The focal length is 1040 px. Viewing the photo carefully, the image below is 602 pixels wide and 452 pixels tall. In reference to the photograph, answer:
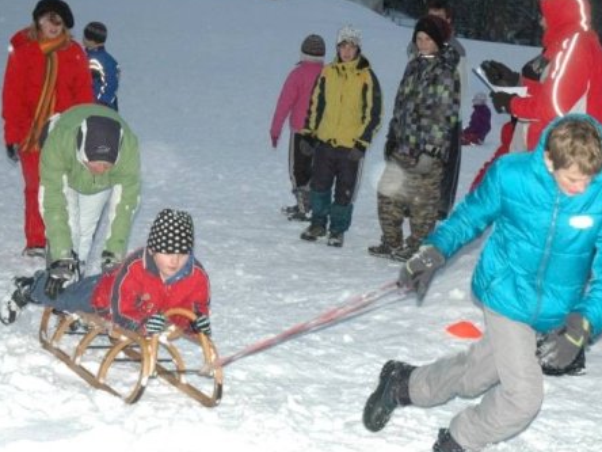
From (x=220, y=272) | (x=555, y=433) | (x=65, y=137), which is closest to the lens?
(x=555, y=433)

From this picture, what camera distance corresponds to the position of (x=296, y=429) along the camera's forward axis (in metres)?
4.99

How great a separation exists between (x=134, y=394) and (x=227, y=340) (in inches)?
60.5

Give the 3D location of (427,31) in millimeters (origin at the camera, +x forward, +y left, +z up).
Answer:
(8023, -981, 1499)

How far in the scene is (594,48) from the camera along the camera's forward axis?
22.3ft

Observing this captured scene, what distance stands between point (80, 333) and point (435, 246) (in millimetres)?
2634

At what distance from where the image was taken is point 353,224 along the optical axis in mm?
10373

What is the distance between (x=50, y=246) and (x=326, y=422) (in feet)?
6.86

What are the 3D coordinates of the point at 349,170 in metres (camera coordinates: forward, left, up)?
(8.86, -0.41, 0.47)

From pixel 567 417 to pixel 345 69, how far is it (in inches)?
163

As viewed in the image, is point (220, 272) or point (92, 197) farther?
point (220, 272)

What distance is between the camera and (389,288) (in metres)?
5.55

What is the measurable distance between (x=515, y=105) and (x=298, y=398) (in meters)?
2.73

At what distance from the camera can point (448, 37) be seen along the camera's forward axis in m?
8.16

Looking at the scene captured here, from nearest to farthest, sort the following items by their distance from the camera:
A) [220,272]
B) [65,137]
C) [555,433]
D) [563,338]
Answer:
[563,338] < [555,433] < [65,137] < [220,272]

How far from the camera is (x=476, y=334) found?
6852 millimetres

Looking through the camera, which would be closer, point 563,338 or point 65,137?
point 563,338

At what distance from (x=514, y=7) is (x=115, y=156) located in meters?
65.4

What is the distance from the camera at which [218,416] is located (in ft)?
16.8

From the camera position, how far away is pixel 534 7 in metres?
66.1

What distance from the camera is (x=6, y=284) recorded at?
7.39 m

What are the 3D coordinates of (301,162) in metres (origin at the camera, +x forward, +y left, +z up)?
(9.91, -0.01, 0.61)

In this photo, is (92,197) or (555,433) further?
(92,197)
